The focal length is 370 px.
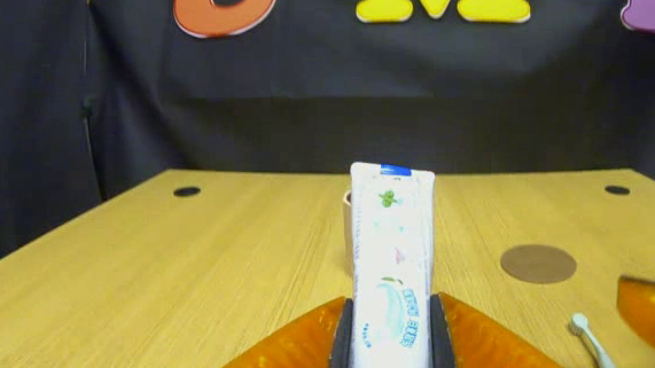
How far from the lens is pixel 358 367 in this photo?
10.5 centimetres

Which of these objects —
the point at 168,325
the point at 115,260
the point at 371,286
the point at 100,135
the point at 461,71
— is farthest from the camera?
the point at 100,135

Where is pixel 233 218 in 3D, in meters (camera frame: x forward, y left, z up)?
(0.523, 0.138, -0.058)

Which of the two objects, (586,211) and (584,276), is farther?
(586,211)

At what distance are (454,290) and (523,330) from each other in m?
0.086

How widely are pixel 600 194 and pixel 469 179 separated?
0.241 m

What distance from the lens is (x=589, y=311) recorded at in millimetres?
257

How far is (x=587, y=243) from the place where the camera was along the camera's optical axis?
0.365 metres

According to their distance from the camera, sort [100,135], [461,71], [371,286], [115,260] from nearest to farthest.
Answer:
[371,286] < [115,260] < [461,71] < [100,135]

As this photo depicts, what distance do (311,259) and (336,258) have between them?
29 mm

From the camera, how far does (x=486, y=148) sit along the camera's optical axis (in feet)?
2.128

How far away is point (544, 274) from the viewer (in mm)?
327

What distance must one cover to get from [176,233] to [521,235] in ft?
1.504

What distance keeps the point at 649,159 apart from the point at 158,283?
938 mm

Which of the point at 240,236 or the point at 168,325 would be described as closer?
the point at 168,325

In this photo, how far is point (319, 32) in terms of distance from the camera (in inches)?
24.75

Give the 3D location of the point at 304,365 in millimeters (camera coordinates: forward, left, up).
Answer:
(97, 9, -61)

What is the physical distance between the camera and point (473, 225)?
0.456 m

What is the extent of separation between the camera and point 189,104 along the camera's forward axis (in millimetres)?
714

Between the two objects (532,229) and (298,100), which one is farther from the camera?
(298,100)

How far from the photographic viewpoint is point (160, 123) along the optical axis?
746 millimetres

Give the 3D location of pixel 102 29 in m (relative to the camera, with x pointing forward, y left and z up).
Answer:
(0.660, 0.543, 0.376)

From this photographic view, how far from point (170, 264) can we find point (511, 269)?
1.257 ft
